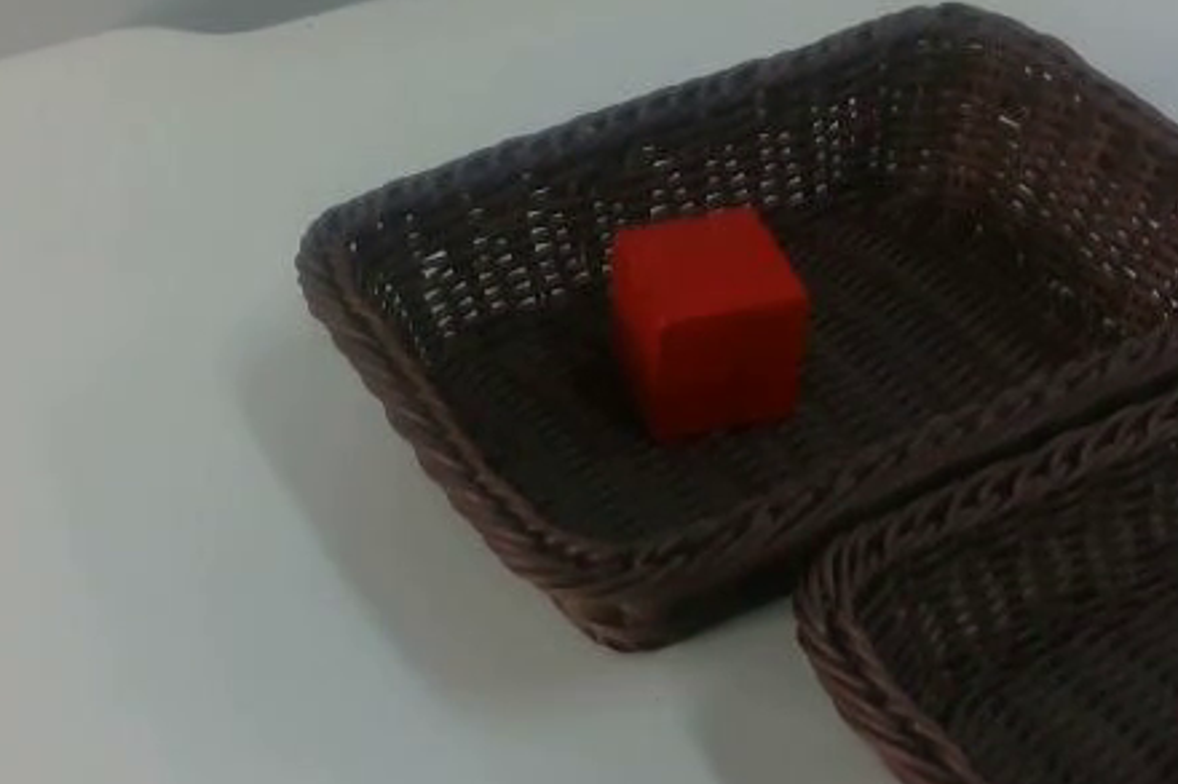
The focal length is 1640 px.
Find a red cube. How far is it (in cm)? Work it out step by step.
Pixel: (708, 298)
Opposite edges: (692, 219), (732, 426)
Size in pixels = √((732 - 692)² + (426 - 219)²) = 211 px
Physical size ≈ 6.8 cm
Depth = focal length × physical size / size in pixels = 1640 × 6.8 / 211 = 52.9 cm
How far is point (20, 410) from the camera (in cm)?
57.5
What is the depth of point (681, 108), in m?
0.572
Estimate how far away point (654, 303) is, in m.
0.506
